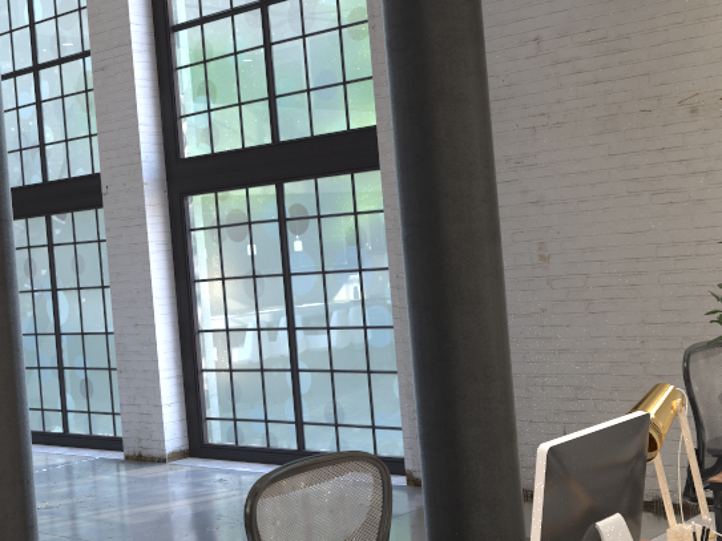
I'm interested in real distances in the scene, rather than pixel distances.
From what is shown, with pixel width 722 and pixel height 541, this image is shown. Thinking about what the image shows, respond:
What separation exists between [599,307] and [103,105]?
4.84 m

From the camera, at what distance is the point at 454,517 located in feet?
20.3

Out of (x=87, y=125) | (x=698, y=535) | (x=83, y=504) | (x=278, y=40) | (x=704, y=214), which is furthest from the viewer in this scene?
(x=87, y=125)

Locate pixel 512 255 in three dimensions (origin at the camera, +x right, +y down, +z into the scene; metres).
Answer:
(0.95, -0.09, 7.51)

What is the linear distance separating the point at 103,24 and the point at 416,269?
4876mm

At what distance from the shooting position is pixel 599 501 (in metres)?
2.66

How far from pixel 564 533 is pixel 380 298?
603 centimetres

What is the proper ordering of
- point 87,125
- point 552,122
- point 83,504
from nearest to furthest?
point 552,122 < point 83,504 < point 87,125

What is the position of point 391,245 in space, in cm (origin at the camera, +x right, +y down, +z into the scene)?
(21, -17, 810)

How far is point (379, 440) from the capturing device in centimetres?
869

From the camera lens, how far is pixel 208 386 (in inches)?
386

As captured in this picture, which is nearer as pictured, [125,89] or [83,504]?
[83,504]

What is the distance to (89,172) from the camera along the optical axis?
10.6 metres

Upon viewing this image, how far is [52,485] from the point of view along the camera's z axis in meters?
9.03

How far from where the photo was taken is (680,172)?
6.79 meters

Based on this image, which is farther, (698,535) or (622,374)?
(622,374)

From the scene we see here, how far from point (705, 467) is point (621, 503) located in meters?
2.71

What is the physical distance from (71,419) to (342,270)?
3709 mm

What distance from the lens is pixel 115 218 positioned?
32.6 ft

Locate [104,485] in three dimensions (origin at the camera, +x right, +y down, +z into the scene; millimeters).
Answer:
(-1953, 1641, 8883)

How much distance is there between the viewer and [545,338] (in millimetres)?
7398

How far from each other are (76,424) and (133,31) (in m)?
3.77

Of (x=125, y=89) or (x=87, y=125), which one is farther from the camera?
(x=87, y=125)
